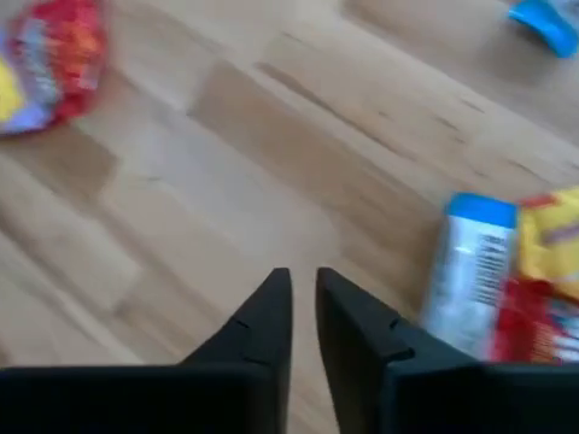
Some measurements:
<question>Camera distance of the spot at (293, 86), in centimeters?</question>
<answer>21.4</answer>
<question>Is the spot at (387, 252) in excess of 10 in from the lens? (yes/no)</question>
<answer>no</answer>
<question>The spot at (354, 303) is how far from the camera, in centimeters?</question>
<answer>8.2</answer>
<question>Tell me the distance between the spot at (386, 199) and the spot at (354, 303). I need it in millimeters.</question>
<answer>128</answer>
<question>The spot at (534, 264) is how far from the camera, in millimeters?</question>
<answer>183</answer>
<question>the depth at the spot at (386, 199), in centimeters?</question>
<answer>20.2</answer>
